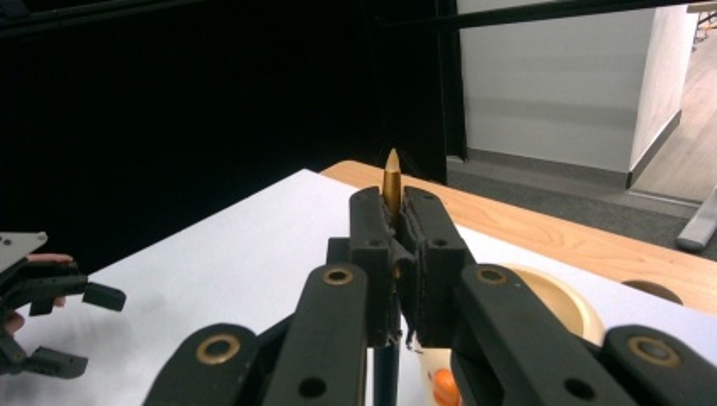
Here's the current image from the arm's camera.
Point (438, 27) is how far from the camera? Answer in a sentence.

From the viewpoint of this photo, point (438, 27) is 116.3 centimeters away.

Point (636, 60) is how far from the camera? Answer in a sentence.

From the viewpoint of this photo, point (636, 60) is 127.5 centimeters away.

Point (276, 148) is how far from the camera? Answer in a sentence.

From the viewpoint of this photo, point (276, 148) is 130.5 centimeters away.

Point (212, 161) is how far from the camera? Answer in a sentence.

From the viewpoint of this photo, point (212, 161) is 117.0 centimeters away.

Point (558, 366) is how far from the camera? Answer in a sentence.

From the viewpoint of this photo, point (558, 366) is 5.0 centimeters away.

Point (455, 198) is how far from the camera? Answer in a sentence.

From the viewpoint of this photo, point (455, 198) is 54.3 centimeters away.

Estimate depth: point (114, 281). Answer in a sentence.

Point (114, 281) appears at a camera distance of 49.0 centimeters.

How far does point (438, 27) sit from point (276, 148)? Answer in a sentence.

The distance of point (276, 148) from point (438, 27) is about 67.0 centimeters.

